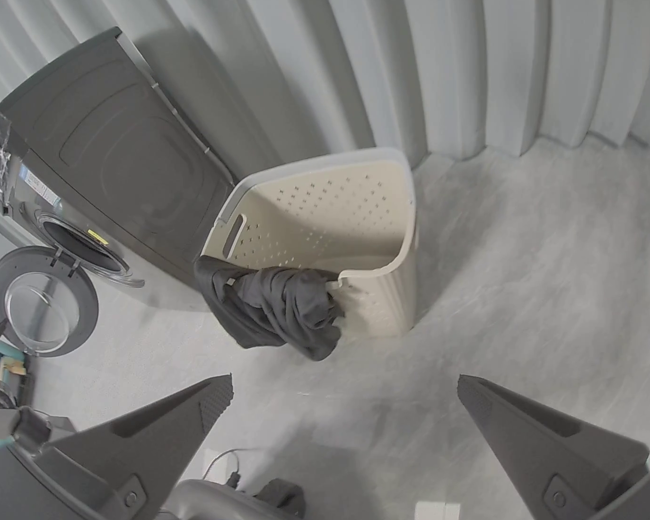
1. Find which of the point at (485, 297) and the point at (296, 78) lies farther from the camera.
The point at (296, 78) is farther.
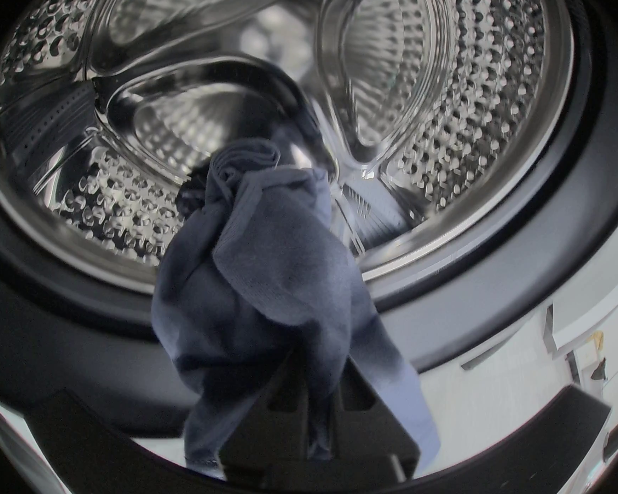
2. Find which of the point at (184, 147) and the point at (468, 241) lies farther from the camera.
The point at (184, 147) is farther.
